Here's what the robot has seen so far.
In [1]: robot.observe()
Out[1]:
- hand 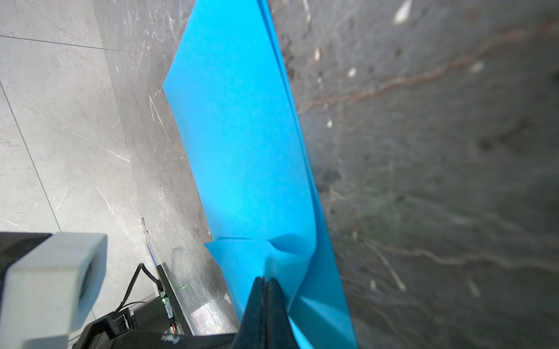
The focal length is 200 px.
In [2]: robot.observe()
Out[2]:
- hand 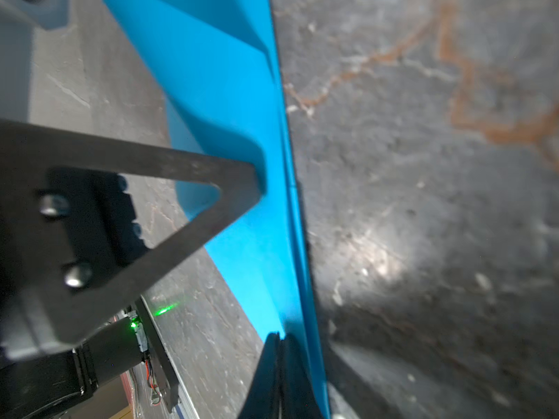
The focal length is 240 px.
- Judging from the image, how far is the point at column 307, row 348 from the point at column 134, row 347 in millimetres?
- 321 millimeters
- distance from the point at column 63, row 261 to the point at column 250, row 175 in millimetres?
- 62 millimeters
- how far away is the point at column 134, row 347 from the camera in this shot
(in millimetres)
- 311 millimeters
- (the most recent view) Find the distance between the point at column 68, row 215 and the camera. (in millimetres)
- 73 millimeters
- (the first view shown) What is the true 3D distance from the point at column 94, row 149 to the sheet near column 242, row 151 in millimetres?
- 609 millimeters
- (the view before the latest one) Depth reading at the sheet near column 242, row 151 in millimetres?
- 91 millimeters
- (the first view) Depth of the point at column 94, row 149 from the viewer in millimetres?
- 511 millimeters
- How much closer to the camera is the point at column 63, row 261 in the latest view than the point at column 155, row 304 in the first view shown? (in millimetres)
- 316 millimeters
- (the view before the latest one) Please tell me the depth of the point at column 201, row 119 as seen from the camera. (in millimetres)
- 117 millimeters
